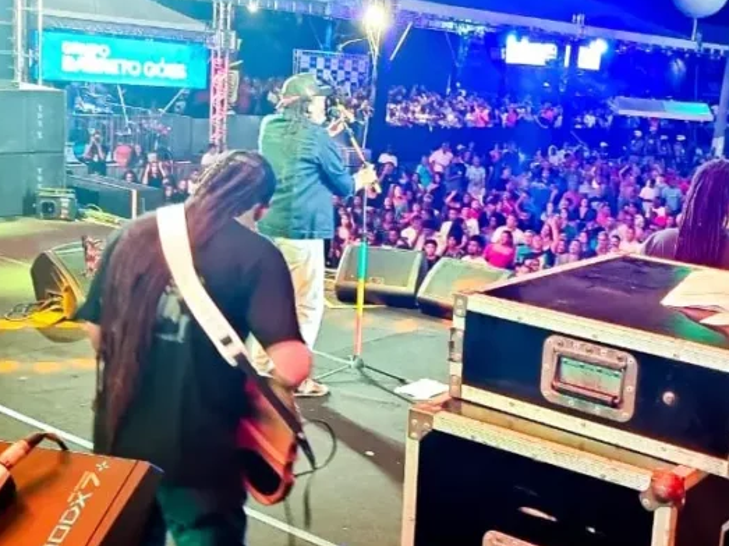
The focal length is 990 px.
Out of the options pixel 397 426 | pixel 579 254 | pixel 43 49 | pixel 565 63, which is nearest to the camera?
pixel 397 426

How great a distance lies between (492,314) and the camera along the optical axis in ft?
7.21

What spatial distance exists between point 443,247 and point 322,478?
4.87 metres

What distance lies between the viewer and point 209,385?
254 cm

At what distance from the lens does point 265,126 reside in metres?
5.39

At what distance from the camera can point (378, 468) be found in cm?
470

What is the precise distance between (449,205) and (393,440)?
5345 millimetres

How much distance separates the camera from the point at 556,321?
210 centimetres

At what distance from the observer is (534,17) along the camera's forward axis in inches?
541

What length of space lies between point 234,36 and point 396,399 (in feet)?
28.3

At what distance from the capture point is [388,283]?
6534 millimetres

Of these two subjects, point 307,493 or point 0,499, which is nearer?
point 0,499

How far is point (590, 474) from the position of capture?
6.54ft

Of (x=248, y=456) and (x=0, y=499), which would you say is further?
(x=248, y=456)

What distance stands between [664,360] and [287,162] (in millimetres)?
3575

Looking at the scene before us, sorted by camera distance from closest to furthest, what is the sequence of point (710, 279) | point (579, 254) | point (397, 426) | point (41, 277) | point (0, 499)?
point (0, 499), point (710, 279), point (397, 426), point (41, 277), point (579, 254)

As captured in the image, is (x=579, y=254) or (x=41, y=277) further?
(x=579, y=254)

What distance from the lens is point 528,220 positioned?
401 inches

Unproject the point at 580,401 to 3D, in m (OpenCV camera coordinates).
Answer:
(0.46, 0.28, 2.08)

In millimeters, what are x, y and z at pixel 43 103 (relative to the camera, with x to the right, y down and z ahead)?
(-3386, -1796, 11195)

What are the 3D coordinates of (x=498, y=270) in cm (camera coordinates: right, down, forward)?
(80, -1, 583)

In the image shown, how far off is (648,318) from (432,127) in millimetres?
13150

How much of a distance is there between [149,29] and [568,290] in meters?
12.4
